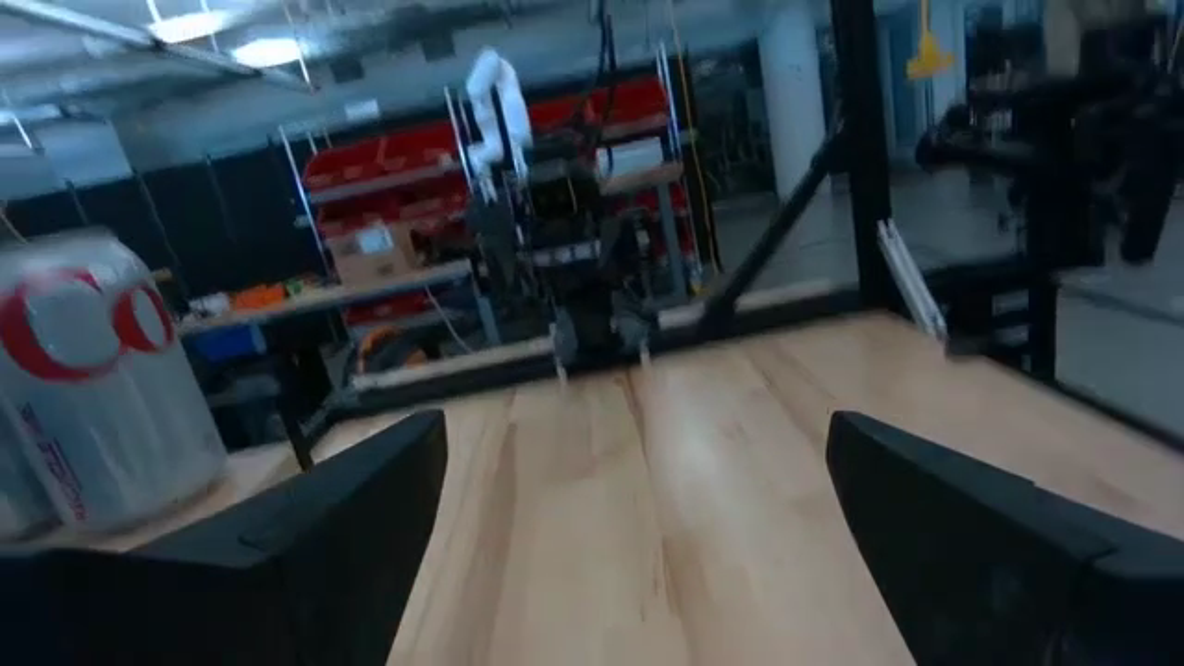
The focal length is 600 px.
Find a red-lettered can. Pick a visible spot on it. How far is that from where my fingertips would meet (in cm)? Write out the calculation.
Where the fingertips would meet: pixel (651, 443), depth: about 11.0 cm
Red-lettered can: pixel (121, 443), depth: about 24.8 cm
Ahead = object depth - fingertip depth = 24.8 - 11.0 = 13.8 cm
Right of the fingertips: about -20.9 cm
Down from the fingertips: about 2.4 cm
Distance = sqrt(ahead^2 + right^2 + down^2) = sqrt(13.8^2 + (-20.9)^2 + 2.4^2) = 25.2 cm
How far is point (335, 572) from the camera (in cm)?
6.9
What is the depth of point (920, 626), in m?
0.083
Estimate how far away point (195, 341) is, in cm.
306.7
